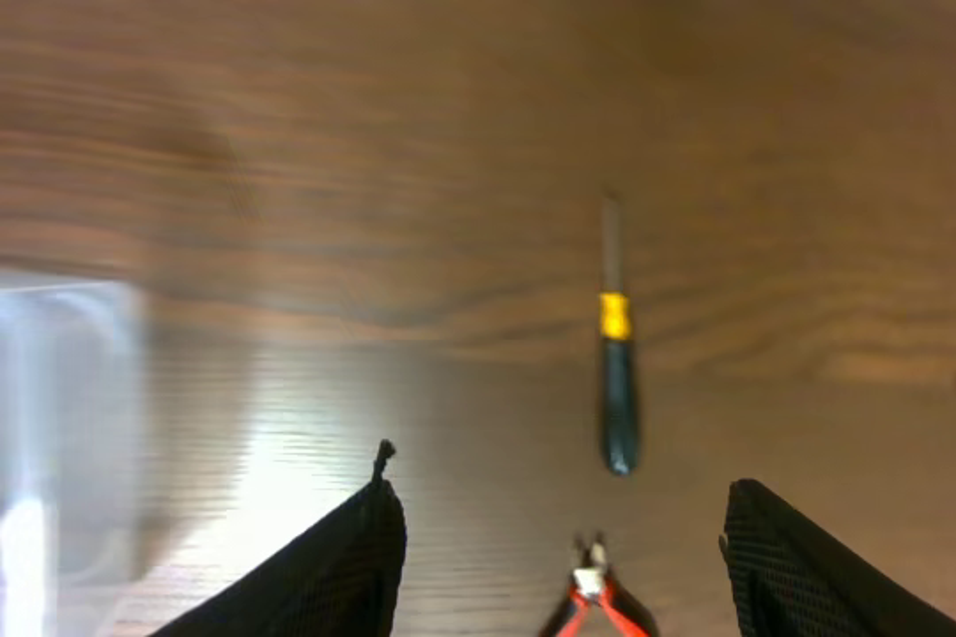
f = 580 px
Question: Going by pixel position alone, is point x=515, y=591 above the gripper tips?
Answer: No.

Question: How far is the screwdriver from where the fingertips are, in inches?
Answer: 8.5 in.

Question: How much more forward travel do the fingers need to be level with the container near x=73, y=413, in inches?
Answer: 6.1 in.

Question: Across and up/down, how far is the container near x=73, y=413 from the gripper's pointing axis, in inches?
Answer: 9.3 in to the left / 3.3 in down.

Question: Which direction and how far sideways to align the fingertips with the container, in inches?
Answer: 9.3 in to the left.

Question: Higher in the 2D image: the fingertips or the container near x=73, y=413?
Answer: The container near x=73, y=413.

